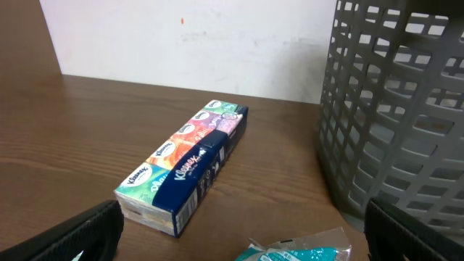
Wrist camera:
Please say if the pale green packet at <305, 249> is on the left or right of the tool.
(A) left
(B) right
(B)
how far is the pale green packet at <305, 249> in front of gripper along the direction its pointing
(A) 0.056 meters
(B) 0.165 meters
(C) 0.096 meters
(A)
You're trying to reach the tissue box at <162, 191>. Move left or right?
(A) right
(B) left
(B)
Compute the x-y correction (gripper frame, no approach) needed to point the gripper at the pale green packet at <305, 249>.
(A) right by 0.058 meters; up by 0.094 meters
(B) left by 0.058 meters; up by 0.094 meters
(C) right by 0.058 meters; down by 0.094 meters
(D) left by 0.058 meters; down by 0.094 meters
(C)
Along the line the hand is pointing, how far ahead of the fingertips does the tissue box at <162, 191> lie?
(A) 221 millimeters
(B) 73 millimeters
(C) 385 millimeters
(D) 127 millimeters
(D)
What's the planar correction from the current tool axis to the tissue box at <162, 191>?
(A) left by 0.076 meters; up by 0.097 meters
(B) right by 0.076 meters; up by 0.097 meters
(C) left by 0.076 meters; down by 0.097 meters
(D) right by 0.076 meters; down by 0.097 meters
(C)
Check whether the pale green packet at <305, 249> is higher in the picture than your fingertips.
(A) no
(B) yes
(A)
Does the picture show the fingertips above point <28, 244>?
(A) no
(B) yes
(B)
